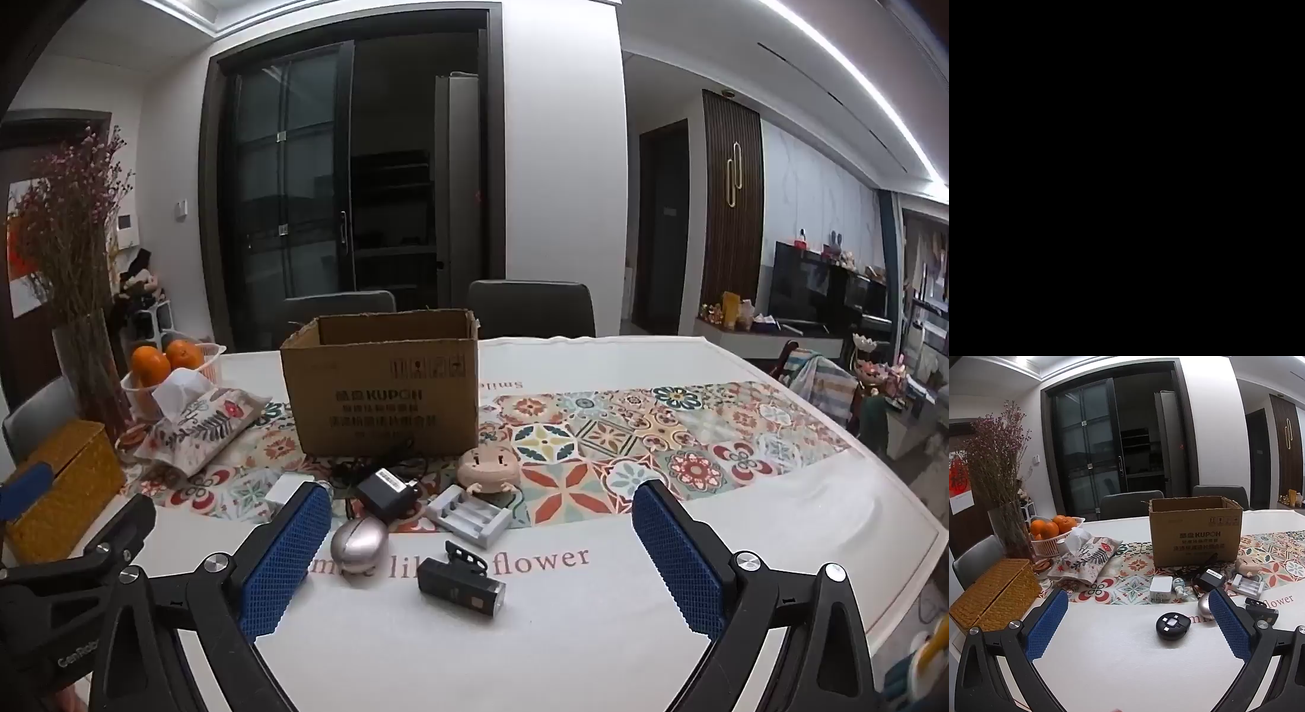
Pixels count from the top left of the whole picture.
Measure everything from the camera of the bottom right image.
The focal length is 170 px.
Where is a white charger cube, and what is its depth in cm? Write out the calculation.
Location: (1161, 587)
Opposite edges: (1149, 587), (1171, 590)
Apparent span = √((1171 - 1149)² + (590 - 587)²) = 22 px
Physical span ≈ 4.6 cm
Depth = focal length · physical span / apparent span = 170 · 4.6 / 22 = 35.5 cm
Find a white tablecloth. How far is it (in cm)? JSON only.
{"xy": [1127, 656], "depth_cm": 22.6}
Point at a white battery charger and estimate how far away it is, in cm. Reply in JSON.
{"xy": [1246, 584], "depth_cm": 31.5}
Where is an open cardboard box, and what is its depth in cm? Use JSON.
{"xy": [1196, 532], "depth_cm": 38.0}
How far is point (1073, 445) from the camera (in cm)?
153.9
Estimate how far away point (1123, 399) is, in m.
1.435
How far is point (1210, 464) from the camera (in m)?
1.415
